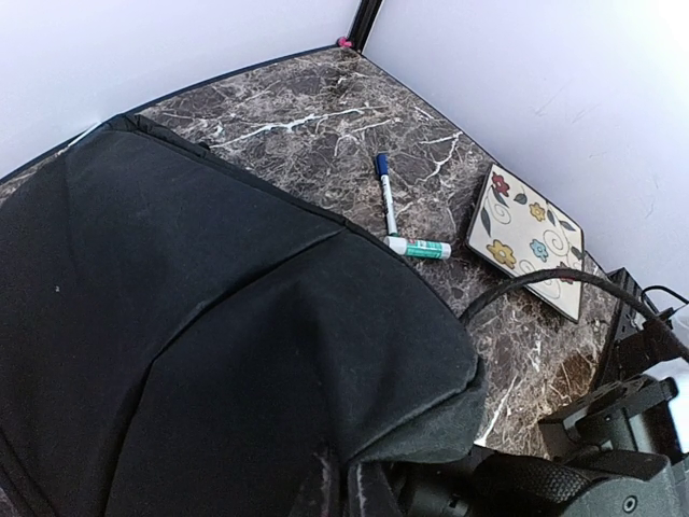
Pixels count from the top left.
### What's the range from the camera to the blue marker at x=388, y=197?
Roughly 0.458 metres.

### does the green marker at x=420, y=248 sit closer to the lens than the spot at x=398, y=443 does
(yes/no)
No.

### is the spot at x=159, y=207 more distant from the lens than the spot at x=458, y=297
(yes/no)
No.

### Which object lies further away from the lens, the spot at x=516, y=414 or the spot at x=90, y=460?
The spot at x=516, y=414.

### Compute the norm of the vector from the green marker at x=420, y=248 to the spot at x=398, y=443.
Roughly 0.349 metres.

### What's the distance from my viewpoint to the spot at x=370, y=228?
Roughly 0.436 metres.

